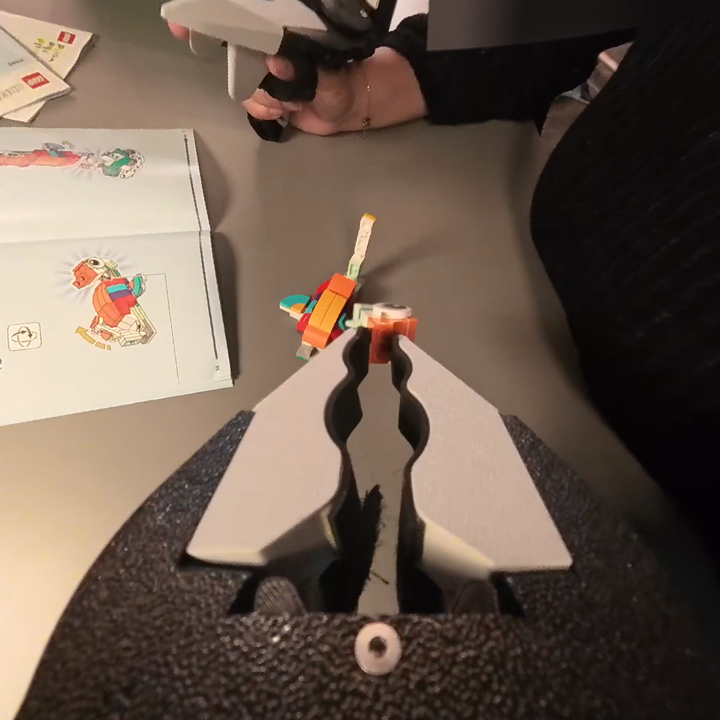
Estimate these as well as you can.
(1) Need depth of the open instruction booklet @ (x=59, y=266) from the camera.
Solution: 26 centimeters.
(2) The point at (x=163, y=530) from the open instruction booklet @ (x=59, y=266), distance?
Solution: It's about 26 centimeters.
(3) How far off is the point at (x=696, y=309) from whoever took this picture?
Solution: Close to 22 centimeters.
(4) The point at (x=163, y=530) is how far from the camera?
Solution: Its depth is about 7 centimeters.
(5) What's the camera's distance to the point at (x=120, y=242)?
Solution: Roughly 27 centimeters from the viewpoint.
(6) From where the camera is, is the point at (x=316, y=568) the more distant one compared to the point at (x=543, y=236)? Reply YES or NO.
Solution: NO
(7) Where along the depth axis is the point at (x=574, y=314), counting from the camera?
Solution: The camera is 30 centimeters from the point at (x=574, y=314).
